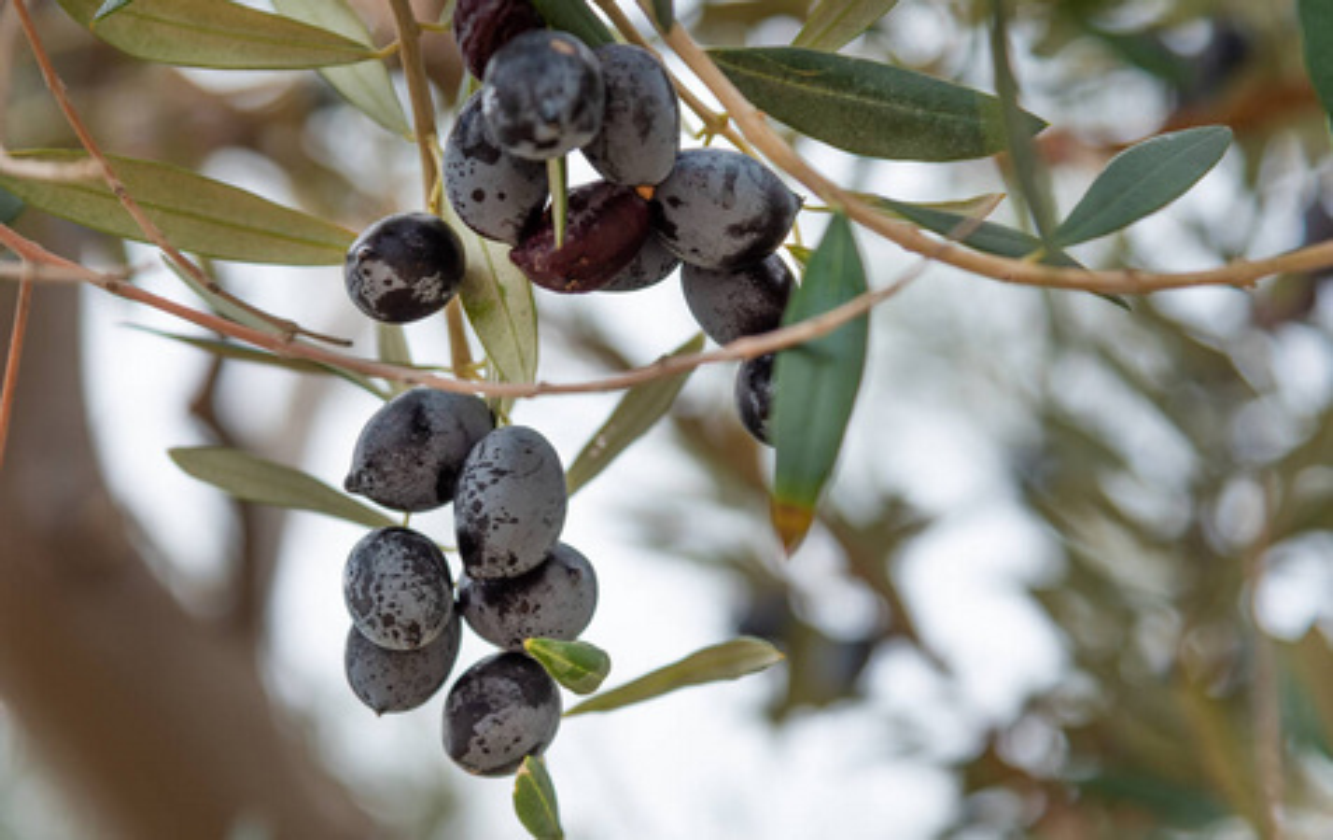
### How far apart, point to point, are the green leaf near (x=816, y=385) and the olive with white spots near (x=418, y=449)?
About 73 millimetres apart.

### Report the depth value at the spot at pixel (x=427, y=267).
The depth is 311 millimetres.

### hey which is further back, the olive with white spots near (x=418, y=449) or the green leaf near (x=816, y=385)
Farther: the olive with white spots

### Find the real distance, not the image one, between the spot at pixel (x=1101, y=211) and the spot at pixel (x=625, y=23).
Roughly 67 millimetres in a straight line.

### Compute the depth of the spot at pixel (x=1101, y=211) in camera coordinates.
It's 295 millimetres away.

